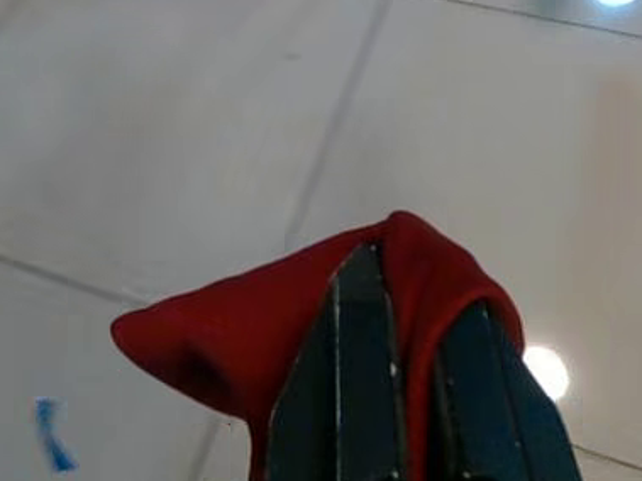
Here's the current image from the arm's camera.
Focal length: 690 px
> Tell me if the bunched red garment seen at x=229, y=342 is nearer to the camera than 0.17 m. (yes/no)
Yes
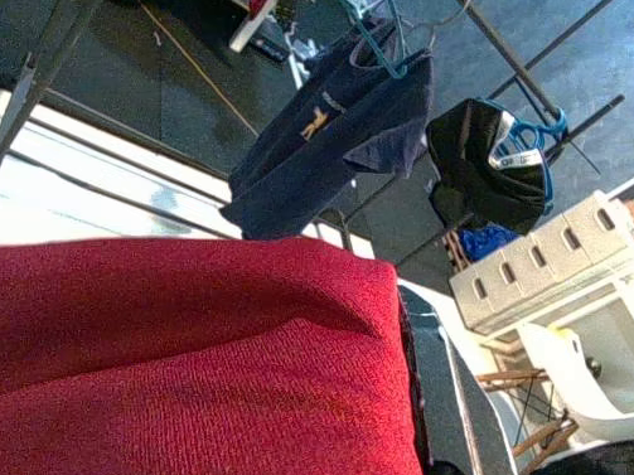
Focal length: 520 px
> Tell me if the red garment seen at x=168, y=378 is nearer to the camera than 0.1 m. (yes/no)
Yes
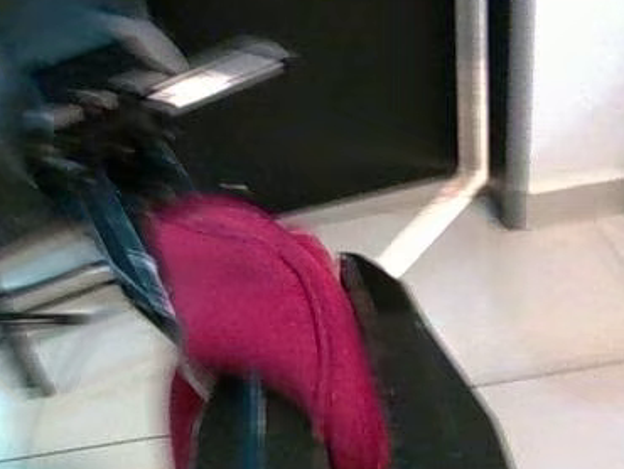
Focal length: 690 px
> Tell me if the red cloth seen at x=265, y=318 is nearer to the camera than 0.043 m. (yes/no)
No
